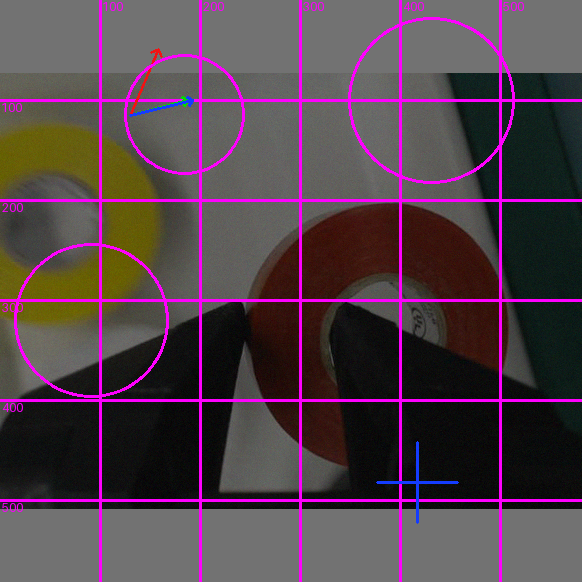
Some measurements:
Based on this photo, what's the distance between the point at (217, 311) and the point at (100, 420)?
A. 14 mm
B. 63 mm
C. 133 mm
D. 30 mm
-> B
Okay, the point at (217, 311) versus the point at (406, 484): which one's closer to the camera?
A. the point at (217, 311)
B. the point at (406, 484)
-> B
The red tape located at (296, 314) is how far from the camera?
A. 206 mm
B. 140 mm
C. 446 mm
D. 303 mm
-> B
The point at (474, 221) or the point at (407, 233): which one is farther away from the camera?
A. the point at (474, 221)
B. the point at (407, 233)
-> A
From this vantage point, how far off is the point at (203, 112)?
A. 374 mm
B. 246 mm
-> B
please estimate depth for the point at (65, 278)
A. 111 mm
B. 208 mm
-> B
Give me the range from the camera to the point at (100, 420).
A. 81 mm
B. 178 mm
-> A
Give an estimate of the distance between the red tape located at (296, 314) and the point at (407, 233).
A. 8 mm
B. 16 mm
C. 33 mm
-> C
